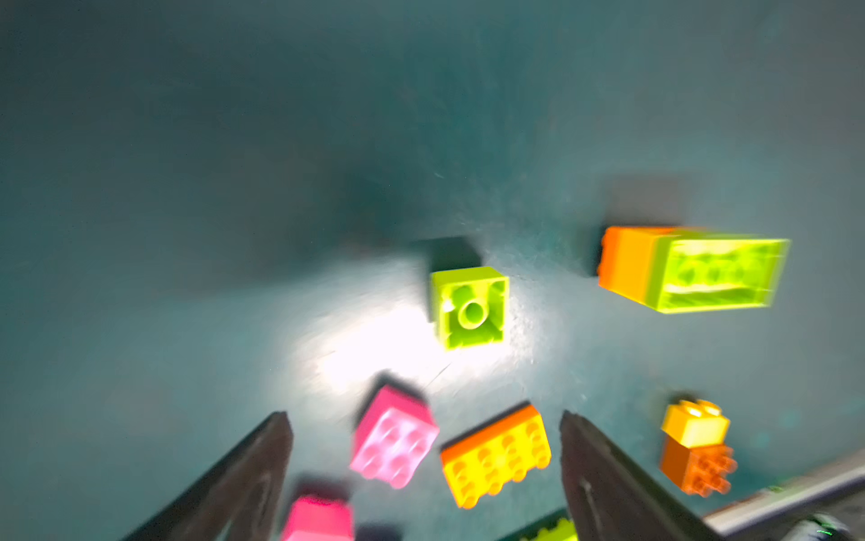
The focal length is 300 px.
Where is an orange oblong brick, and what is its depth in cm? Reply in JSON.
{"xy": [493, 457], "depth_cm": 17.7}
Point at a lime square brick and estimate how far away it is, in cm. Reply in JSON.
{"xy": [470, 291], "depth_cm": 14.1}
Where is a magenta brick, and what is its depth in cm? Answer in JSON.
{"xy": [398, 431], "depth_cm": 15.1}
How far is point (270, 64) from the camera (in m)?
0.12
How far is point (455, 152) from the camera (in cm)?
14.7
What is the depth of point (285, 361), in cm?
15.0
